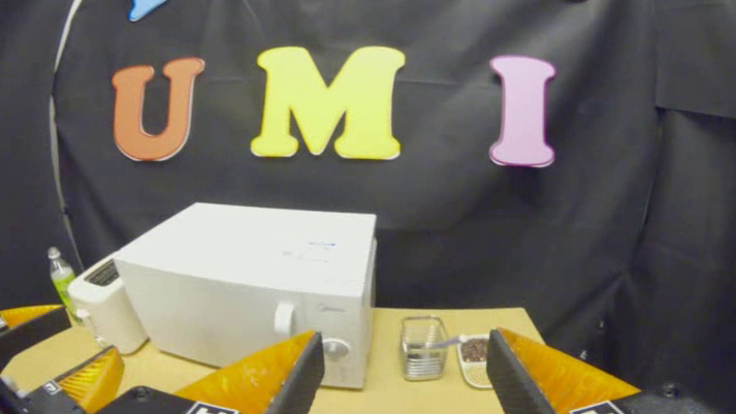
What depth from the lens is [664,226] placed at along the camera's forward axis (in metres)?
0.582

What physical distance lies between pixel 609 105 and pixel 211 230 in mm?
923

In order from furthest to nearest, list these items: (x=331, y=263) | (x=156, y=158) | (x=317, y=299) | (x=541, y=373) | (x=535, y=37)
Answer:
(x=156, y=158) → (x=535, y=37) → (x=331, y=263) → (x=317, y=299) → (x=541, y=373)

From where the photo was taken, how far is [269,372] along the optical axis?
0.103 m

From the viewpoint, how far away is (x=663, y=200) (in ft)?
1.932

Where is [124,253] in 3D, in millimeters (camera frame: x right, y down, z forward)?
(-404, 84, 428)

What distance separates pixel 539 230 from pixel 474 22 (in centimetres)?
57.9

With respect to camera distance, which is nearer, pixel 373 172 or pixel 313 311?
pixel 313 311

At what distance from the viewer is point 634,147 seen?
0.615 metres

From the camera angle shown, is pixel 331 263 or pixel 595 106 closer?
pixel 331 263

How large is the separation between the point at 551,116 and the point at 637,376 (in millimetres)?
851

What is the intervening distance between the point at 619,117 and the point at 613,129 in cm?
4.2

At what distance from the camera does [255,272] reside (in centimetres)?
43.0

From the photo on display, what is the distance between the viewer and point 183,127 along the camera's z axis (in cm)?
67.0

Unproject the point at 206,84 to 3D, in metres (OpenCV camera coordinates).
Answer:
(-0.369, -0.313, 0.634)

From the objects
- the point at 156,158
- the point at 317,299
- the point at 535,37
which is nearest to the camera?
the point at 317,299

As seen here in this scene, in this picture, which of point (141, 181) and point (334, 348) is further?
point (141, 181)

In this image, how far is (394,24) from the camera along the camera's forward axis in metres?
0.624

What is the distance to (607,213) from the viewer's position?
26.77 inches

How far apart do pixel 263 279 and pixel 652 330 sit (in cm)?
93.5

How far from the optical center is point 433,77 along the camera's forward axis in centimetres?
65.4

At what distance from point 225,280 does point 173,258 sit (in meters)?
0.118

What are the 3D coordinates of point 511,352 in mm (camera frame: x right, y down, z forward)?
(55, 65, 108)
